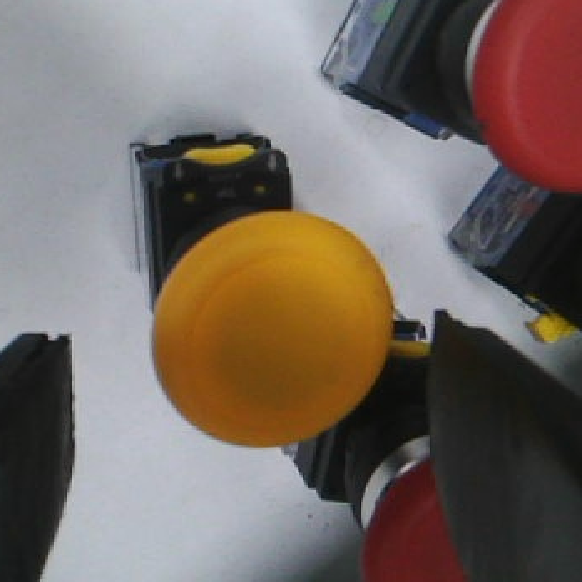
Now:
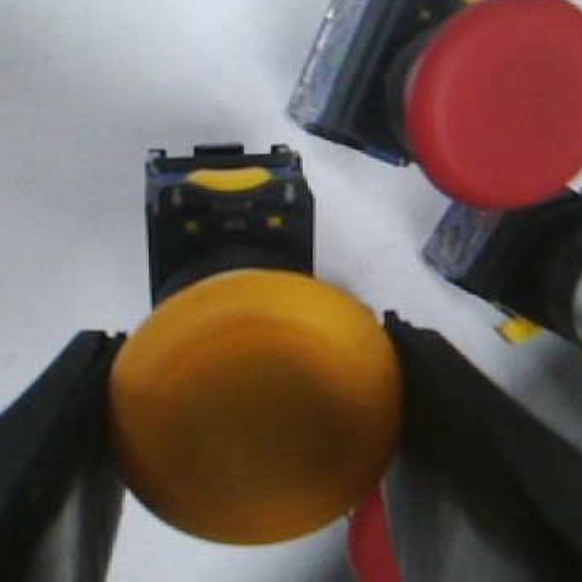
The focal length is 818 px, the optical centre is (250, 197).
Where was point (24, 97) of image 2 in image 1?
[36, 30]
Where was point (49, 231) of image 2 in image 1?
[52, 179]
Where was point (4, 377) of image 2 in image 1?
out of view
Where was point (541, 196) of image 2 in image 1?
out of view
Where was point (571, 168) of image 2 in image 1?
out of view
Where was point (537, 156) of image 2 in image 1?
out of view
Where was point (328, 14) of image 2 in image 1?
out of view
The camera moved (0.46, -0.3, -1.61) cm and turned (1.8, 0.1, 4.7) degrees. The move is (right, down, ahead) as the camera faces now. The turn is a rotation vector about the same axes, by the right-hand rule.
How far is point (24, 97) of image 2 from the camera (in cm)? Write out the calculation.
Match in image 1: (36, 30)
Lens distortion: small
Corrected for the turn = (36, 30) rotated by (-1.8, -0.1, -4.7) degrees = (24, 75)
Disparity in y = 75 - 97 = -22 px
Pixels from centre = 75 - 197 = -122 px
Depth = (focal length × move down - pixels from centre × move ahead) / disparity = (818 × (-0.3) - (-122) × (-1.61)) / (-22) = (-245.4 - 196.42) / (-22) = -441.82 / (-22) = 20.1 cm
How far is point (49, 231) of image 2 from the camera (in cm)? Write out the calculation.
Match in image 1: (52, 179)
Lens distortion: small
Corrected for the turn = (52, 179) rotated by (-1.8, -0.1, -4.7) degrees = (51, 221)
Disparity in y = 221 - 231 = -10 px
Pixels from centre = 221 - 197 = 24 px
Depth = (focal length × move down - pixels from centre × move ahead) / disparity = (818 × (-0.3) - 24 × (-1.61)) / (-10) = (-245.4 - (-38.64)) / (-10) = -206.76 / (-10) = 20.7 cm
